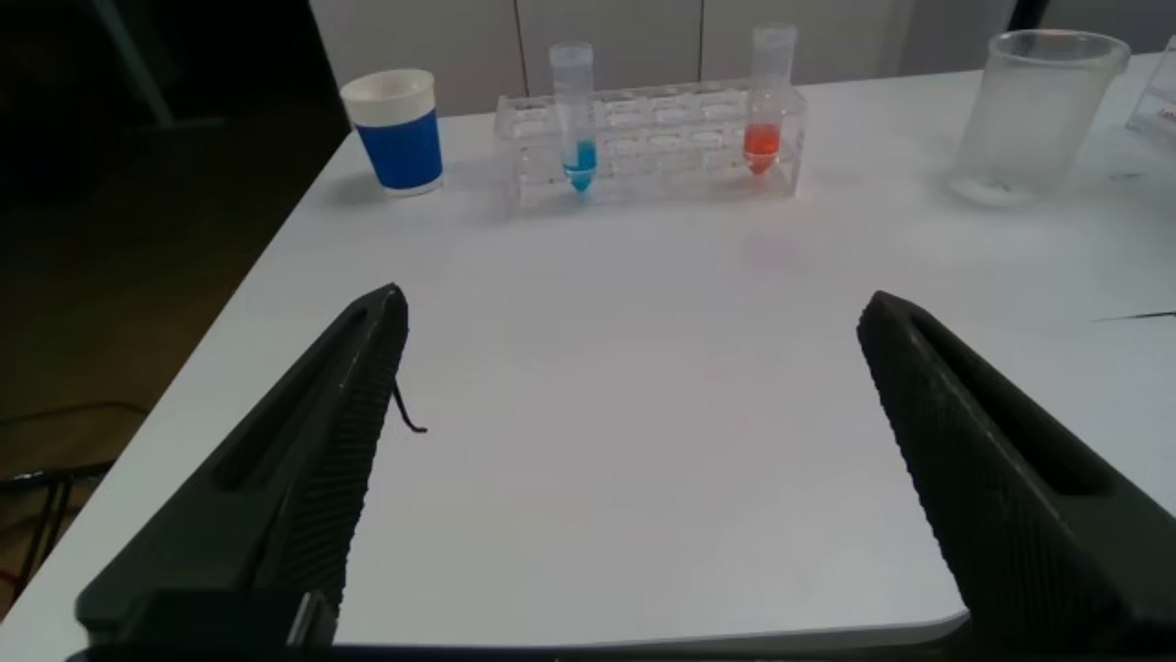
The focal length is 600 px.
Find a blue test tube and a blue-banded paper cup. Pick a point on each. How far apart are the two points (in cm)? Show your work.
Blue test tube: at (574, 52), depth ≈ 43.6 cm
Blue-banded paper cup: at (390, 102), depth ≈ 47.6 cm
Difference in the image plane ≈ 14.9 cm
Depth difference = 47.6 - 43.6 = 4.0 cm
Distance = sqrt(difference in the image plane^2 + depth difference^2) = sqrt(14.9^2 + 4.0^2) = 15.4 cm
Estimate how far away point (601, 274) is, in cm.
42.1
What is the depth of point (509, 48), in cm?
128.8
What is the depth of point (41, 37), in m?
2.599
